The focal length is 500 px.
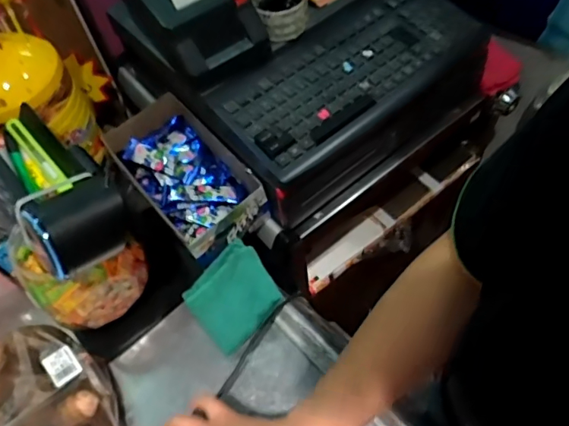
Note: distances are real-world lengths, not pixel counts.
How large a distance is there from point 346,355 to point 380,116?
0.348 meters

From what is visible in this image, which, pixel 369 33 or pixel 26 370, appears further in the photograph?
pixel 369 33

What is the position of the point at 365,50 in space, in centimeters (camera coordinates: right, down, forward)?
(11.2, -22.4, 68.2)

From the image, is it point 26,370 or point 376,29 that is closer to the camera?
point 26,370

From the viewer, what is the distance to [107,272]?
570mm

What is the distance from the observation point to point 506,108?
869 mm

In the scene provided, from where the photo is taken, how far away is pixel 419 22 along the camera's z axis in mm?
699

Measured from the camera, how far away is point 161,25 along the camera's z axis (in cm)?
60.3

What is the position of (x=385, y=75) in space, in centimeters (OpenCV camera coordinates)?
(13.6, -18.5, 66.4)

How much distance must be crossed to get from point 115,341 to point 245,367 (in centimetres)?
17.5

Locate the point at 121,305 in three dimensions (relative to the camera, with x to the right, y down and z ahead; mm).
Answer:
(-201, 114, 621)

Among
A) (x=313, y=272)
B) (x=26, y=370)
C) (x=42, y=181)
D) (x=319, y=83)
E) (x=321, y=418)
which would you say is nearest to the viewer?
(x=321, y=418)

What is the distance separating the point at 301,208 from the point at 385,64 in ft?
0.744

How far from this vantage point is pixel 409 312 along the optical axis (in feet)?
1.339

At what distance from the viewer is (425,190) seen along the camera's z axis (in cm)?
96.7

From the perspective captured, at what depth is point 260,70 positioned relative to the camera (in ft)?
2.144

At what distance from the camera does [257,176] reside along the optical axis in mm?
640

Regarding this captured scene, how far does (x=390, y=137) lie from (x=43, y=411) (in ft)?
1.769

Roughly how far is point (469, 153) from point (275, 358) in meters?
0.619

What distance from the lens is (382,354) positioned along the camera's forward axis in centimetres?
40.4

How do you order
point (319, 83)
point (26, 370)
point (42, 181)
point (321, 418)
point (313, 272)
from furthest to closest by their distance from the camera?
point (313, 272), point (319, 83), point (26, 370), point (42, 181), point (321, 418)

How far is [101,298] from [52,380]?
0.326ft
